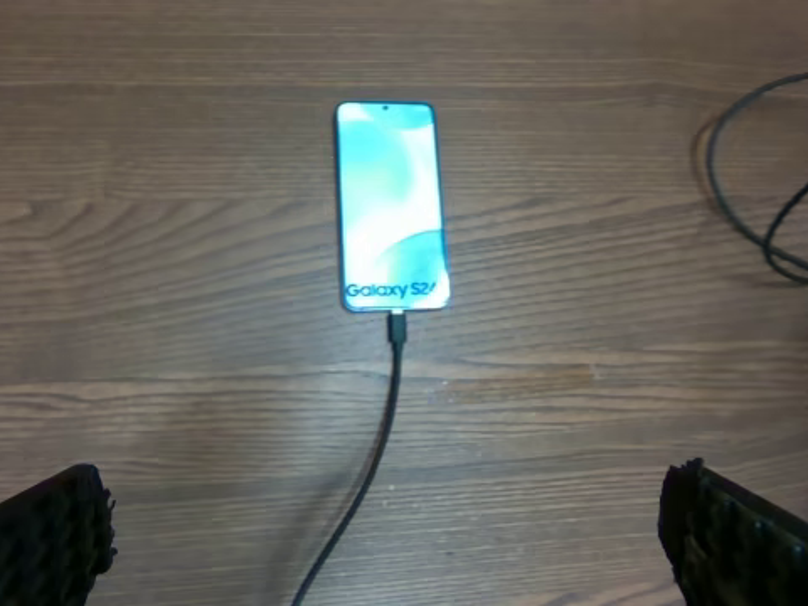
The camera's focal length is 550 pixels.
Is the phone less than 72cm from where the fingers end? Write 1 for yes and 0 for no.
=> 1
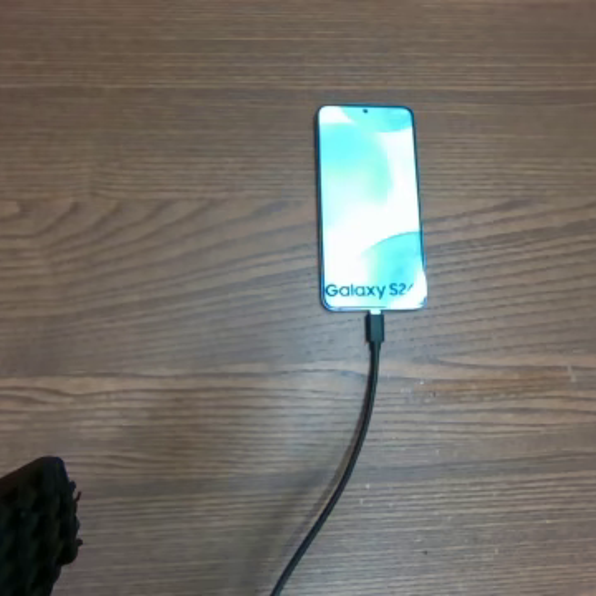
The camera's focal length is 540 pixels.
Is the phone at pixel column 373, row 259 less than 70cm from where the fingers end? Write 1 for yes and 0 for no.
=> 1
